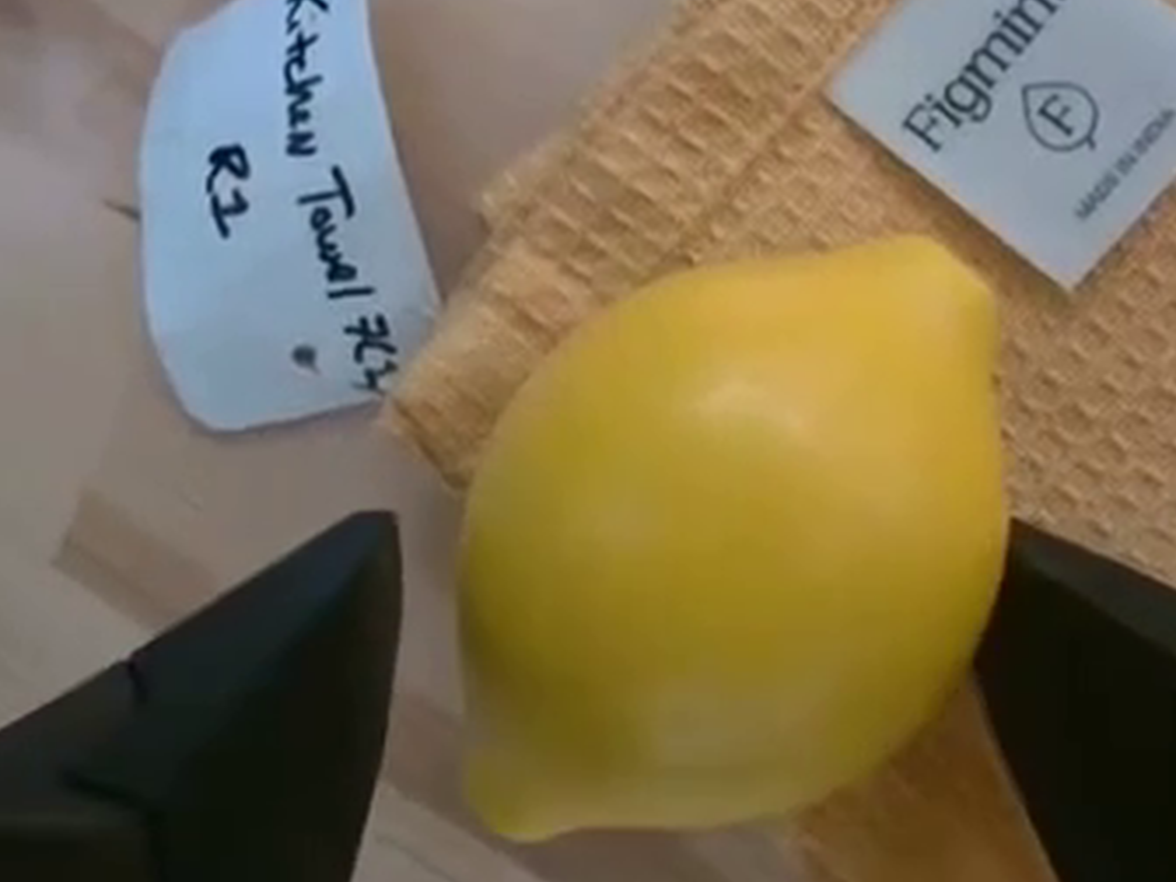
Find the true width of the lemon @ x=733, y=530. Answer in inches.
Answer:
1.7 inches.
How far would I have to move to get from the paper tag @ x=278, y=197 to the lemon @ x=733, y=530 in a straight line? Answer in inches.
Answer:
2.7 inches.
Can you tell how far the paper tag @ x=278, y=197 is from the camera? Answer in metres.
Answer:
0.124 metres.
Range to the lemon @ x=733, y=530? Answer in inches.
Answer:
3.3 inches.
